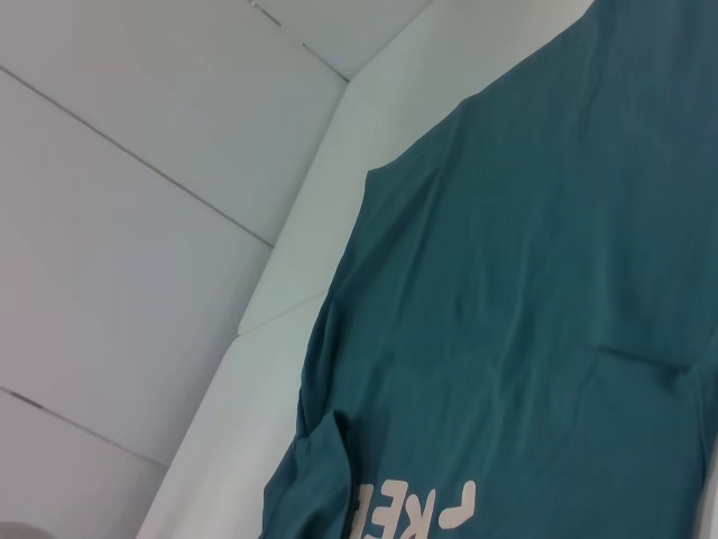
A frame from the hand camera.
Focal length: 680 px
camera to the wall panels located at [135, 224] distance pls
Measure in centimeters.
roughly 105.7 centimetres
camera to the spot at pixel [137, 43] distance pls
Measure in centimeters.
roughly 110.4 centimetres
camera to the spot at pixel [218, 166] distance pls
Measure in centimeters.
roughly 115.4 centimetres
